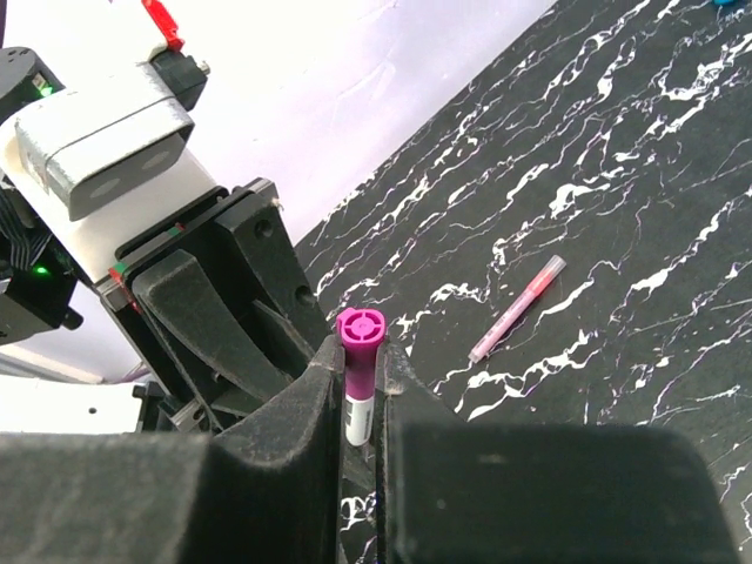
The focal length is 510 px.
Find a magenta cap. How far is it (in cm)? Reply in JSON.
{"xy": [360, 323], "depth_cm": 13.5}
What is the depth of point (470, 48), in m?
0.671
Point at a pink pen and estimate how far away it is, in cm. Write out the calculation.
Pixel: (557, 263)
Edge pixels: (471, 361), (561, 259)
Size in pixels = sqrt((561 - 471)^2 + (361 - 259)^2) = 136 px
Physical size: about 12.1 cm
Depth = focal length * physical size / size in pixels = 510 * 12.1 / 136 = 45.4 cm
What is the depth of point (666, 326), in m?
0.378
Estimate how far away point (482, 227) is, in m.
0.531
